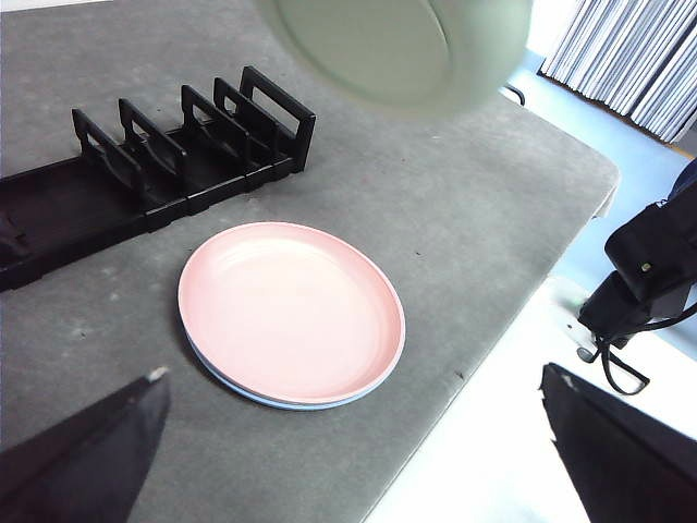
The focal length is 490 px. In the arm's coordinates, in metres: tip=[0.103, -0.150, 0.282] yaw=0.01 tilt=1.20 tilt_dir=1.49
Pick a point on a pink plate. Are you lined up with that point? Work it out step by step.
Pink plate: pixel (291, 315)
Where the gripper would land, going straight down: below the image
Error right in the image ≈ -0.007 m
Error up in the image ≈ 0.236 m
Image right, in the arm's axes = (cos(yaw), sin(yaw)) = (cos(0.01), sin(0.01)) = (1.000, 0.010)
Image up, in the arm's axes = (-sin(yaw), cos(yaw)) = (-0.010, 1.000)
Move = error right × image right + error up × image up = -0.007 × (1.000, 0.010) + 0.236 × (-0.010, 1.000) = (-0.009, 0.236) m
New position = tip + move = (0.103, -0.150) + (-0.009, 0.236) = (0.094, 0.086) m
Distance to move = √((-0.009)² + 0.236²) = 0.236 m
Lined up (within 0.02 m)? 0.236 ≥ 0.02, so no
